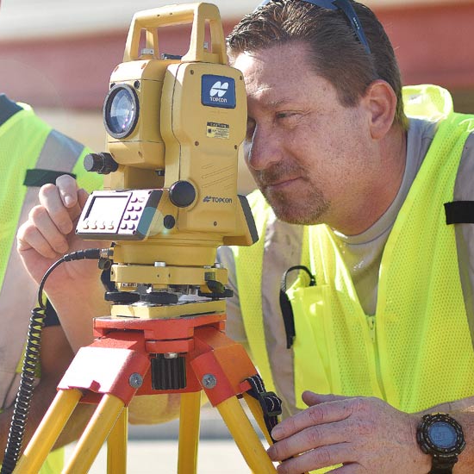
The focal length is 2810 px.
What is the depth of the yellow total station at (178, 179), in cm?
301.2
